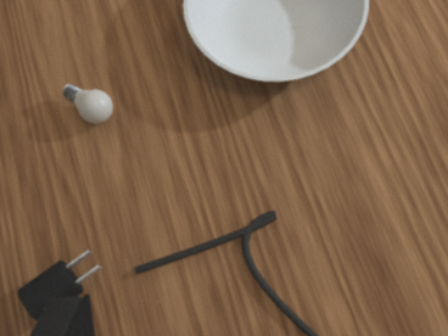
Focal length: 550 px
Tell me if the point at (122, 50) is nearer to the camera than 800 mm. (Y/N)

Y

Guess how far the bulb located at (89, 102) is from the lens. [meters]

About 0.400 m from the camera.

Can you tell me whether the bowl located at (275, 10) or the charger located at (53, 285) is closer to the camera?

The closer one is the charger.

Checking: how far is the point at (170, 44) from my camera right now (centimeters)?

It's 44.0 cm away.

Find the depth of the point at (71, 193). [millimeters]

Depth: 403 mm.

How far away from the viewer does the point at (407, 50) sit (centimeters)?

It's about 42.0 cm away.

